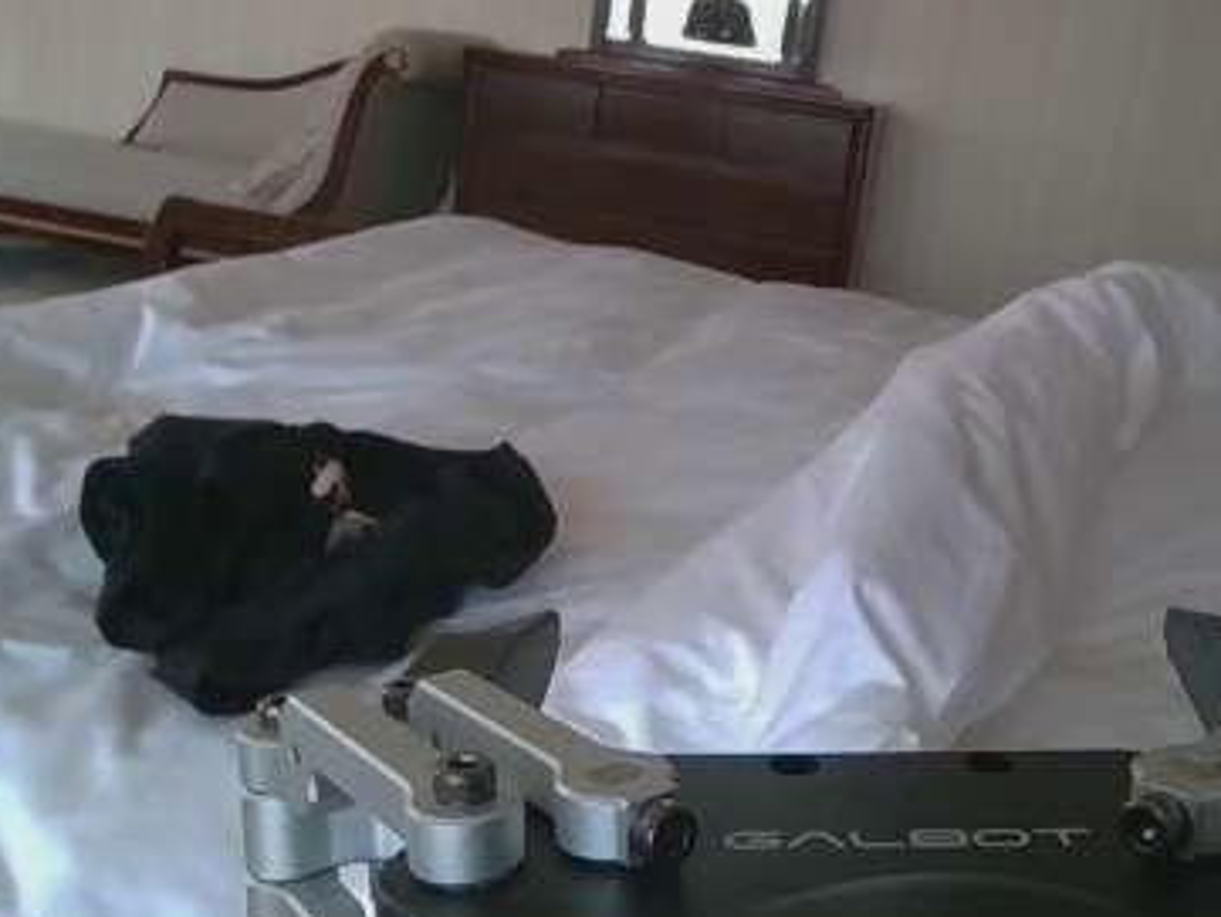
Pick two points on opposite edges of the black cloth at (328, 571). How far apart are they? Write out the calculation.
Actual span ≈ 23.9 cm
Edge pixels: (102, 559), (511, 581)
Span in pixels = √((511 - 102)² + (581 - 559)²) = 410 px
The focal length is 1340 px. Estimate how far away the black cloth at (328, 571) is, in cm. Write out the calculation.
Distance = focal length × actual span / span in pixels = 1340 × 23.9 / 410 = 78.1 cm
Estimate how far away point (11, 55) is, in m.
4.310
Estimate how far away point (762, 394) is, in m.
1.421
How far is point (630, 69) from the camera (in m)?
3.593
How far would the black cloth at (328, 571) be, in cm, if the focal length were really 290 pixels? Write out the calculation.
Distance = focal length × actual span / span in pixels = 290 × 23.9 / 410 = 16.9 cm
